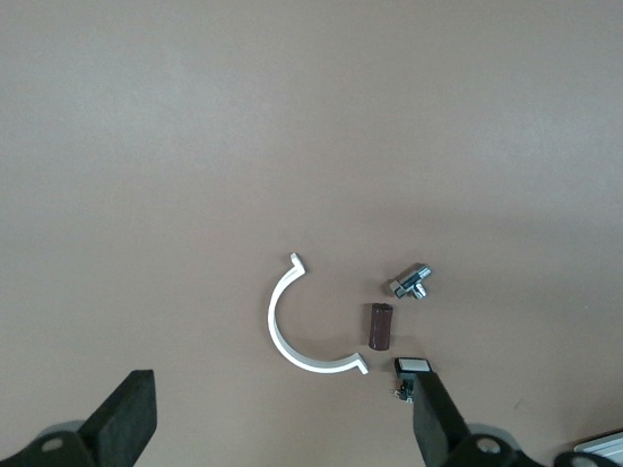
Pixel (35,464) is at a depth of 9.8 cm.
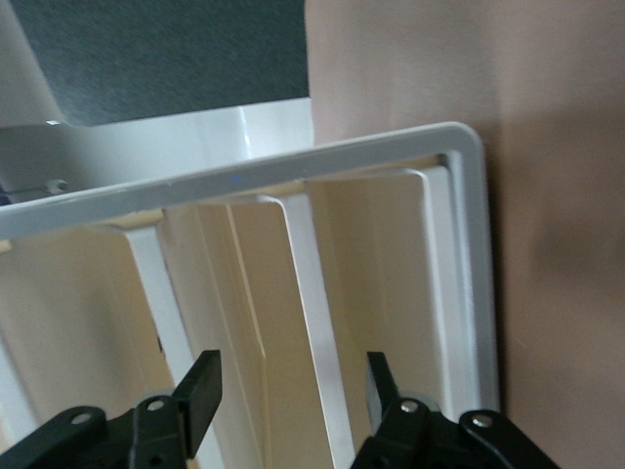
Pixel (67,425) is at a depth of 10.1 cm.
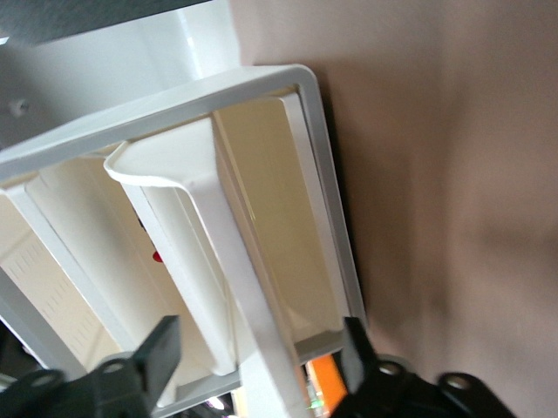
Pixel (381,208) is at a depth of 21.9 cm.
